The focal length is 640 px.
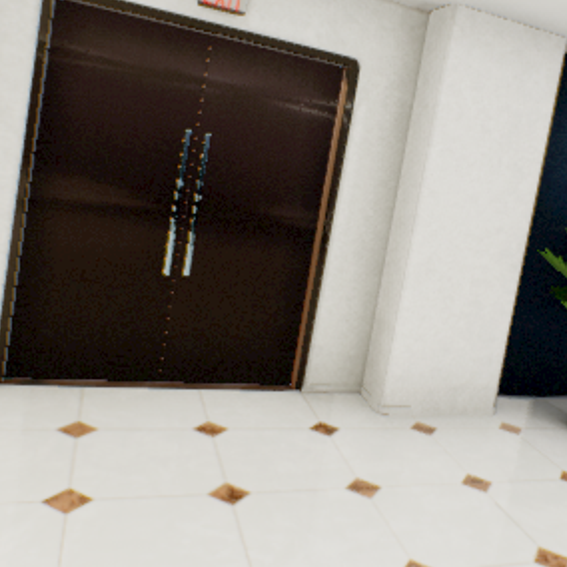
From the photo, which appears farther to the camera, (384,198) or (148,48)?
(384,198)

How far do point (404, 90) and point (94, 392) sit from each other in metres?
3.01

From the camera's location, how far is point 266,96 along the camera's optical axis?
14.8 ft

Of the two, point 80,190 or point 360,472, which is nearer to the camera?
point 360,472

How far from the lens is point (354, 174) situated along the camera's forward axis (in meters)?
4.71

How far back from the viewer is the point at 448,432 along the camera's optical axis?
4.60m

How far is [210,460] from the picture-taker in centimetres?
385

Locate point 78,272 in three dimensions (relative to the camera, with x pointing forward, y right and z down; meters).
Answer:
(4.55, -1.31, -0.10)

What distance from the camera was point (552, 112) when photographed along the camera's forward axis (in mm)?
4524

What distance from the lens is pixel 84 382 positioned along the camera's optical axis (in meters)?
4.71

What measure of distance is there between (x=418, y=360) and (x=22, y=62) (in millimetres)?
3279

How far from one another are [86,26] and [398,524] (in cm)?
350

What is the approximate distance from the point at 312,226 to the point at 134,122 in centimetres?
143

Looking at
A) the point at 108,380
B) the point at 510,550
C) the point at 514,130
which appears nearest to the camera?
the point at 510,550

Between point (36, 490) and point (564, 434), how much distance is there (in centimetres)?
362

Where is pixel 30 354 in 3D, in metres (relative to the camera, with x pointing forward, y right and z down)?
(4.62, -1.60, 0.43)

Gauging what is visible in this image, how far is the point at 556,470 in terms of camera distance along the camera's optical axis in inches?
165

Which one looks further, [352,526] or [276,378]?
[276,378]

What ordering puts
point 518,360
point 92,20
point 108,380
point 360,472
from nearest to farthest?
1. point 360,472
2. point 92,20
3. point 108,380
4. point 518,360

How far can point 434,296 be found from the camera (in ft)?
15.3

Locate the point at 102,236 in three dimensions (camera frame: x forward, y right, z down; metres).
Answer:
(4.53, -1.16, -0.34)

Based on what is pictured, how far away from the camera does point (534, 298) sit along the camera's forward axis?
211 inches

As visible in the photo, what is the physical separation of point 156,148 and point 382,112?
5.34ft
